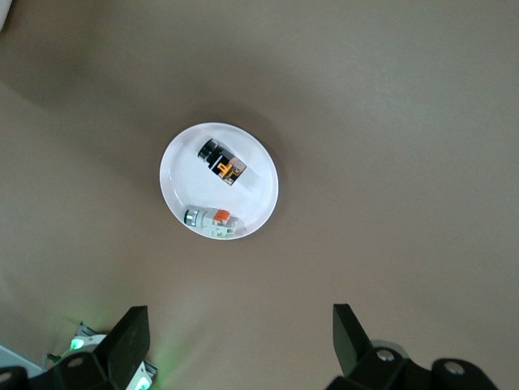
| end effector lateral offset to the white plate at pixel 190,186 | Left 3.9 in |
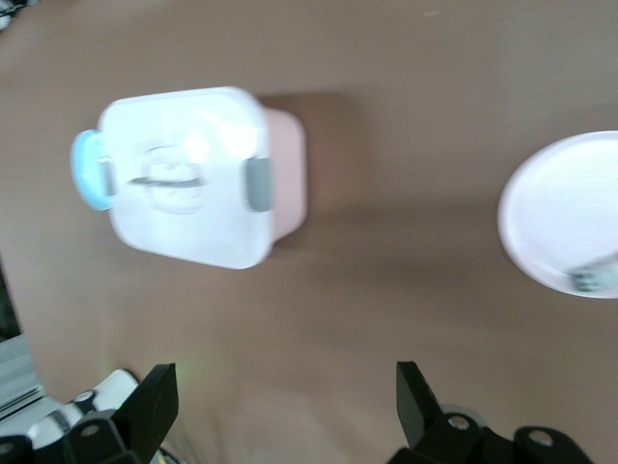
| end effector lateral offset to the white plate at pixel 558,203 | Right 11.9 in |
